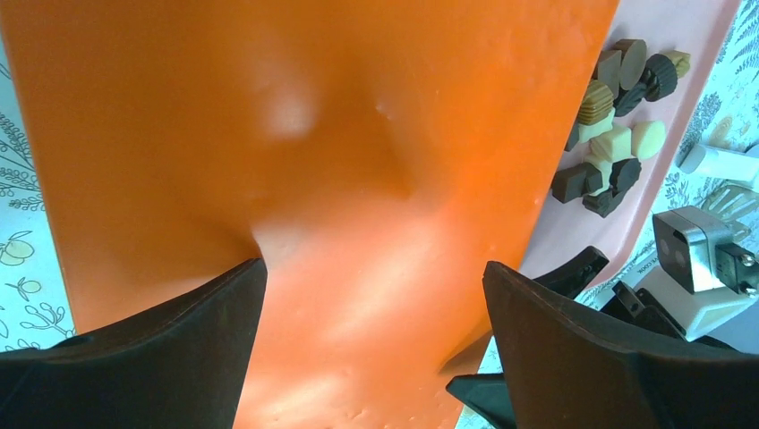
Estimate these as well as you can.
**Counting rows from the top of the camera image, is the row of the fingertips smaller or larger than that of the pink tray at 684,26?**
Larger.

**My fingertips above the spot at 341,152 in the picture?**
No.

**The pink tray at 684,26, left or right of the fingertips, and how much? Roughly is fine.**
9 inches right.

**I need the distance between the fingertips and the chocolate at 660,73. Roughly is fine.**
11 inches.

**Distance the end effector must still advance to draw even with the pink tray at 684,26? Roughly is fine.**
9 inches.

